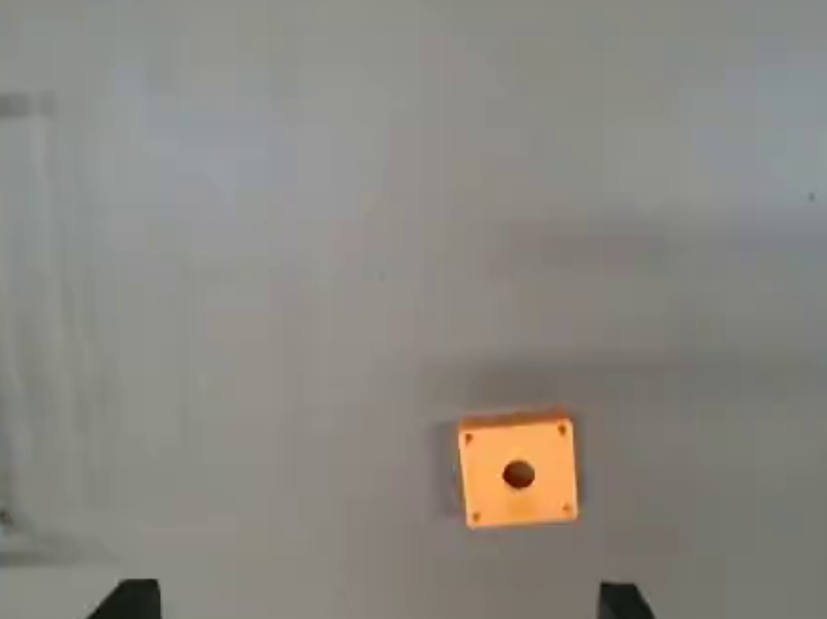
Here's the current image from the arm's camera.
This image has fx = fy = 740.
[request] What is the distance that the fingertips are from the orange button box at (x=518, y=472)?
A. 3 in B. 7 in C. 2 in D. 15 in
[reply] D. 15 in
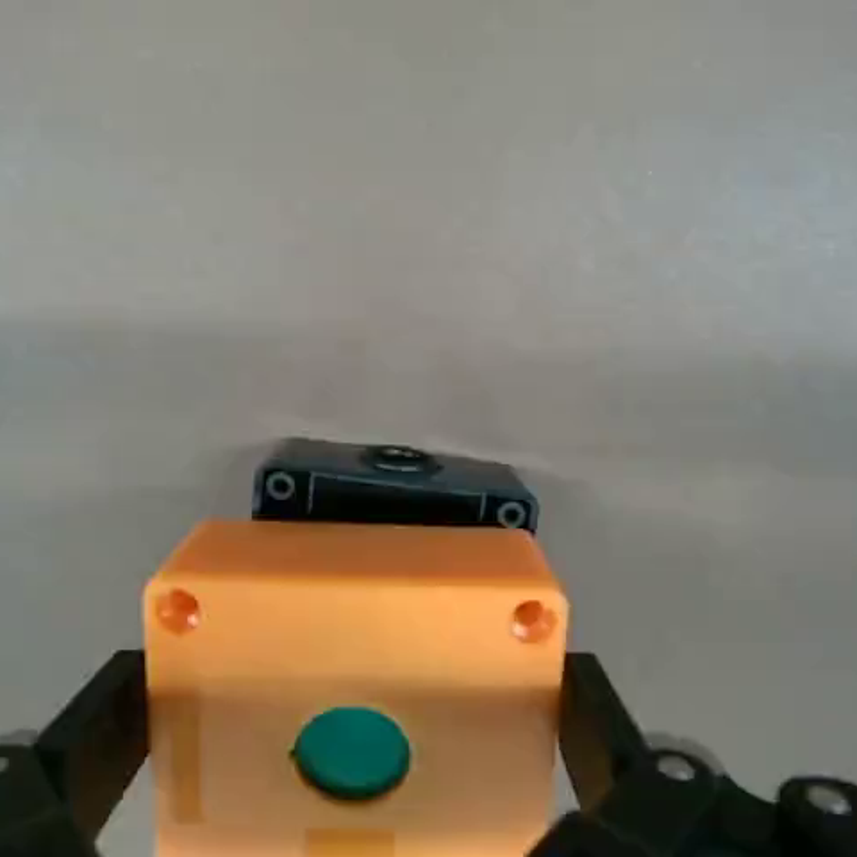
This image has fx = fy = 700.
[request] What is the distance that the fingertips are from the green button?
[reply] 1 in
